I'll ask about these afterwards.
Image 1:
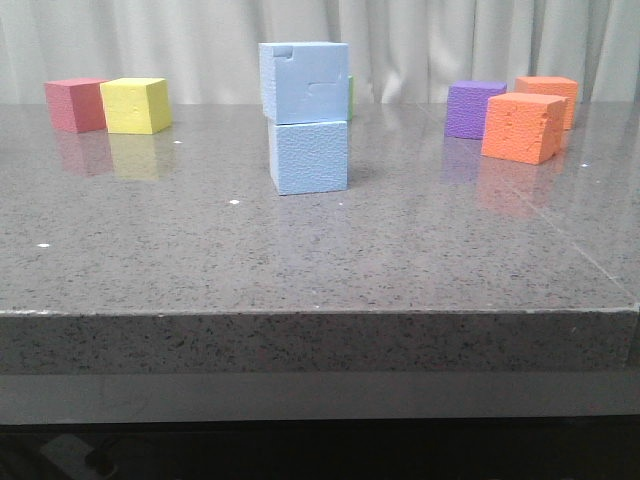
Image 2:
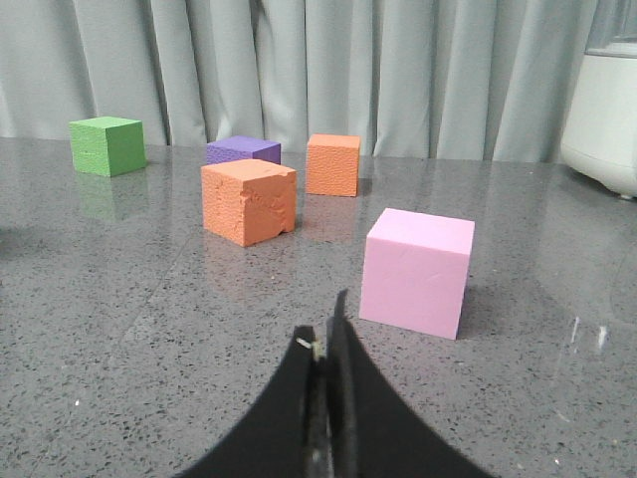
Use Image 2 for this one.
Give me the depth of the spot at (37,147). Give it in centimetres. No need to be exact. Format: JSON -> {"answer_cm": 72}
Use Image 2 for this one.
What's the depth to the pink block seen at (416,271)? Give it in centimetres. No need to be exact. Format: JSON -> {"answer_cm": 30}
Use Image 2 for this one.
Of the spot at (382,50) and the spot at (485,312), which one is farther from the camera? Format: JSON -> {"answer": "spot at (382,50)"}
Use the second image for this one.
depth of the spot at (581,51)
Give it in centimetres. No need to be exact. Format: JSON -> {"answer_cm": 71}
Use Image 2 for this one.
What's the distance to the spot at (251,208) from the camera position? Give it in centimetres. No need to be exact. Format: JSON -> {"answer_cm": 42}
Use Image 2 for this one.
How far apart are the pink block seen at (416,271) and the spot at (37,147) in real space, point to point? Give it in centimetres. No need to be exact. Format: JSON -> {"answer_cm": 65}
